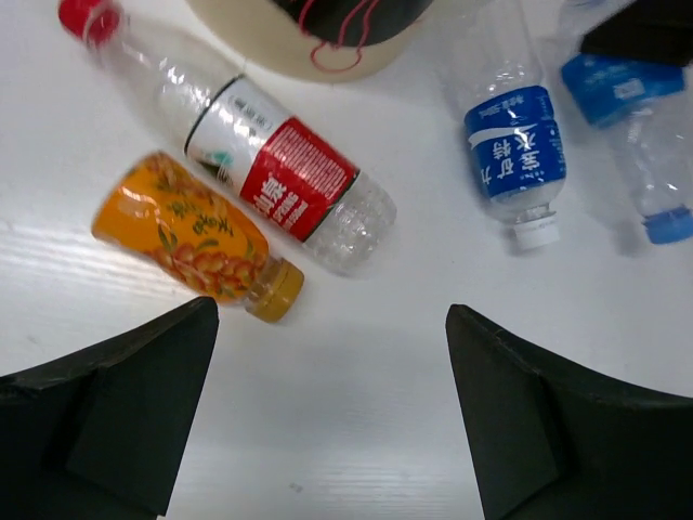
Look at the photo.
**depth from camera for point (299, 263)
Measure in mm. A rough figure will do. Spell it out.**
Three hundred two millimetres

**Estimate, in the real 3D scene, the distance from point (207, 285) to point (352, 103). Measure in mm. A rough figure will do. Spell it out.**
One hundred eighty-three millimetres

**I wonder if point (583, 275) is further away from the camera than point (207, 285).**
Yes

**Less than 500 millimetres from the camera: is that where point (256, 504) is?**
Yes

**How far away does point (148, 82) sit from the point where this was shot? Measure in mm. A rough figure will do. Spell it out.**
Two hundred forty-four millimetres

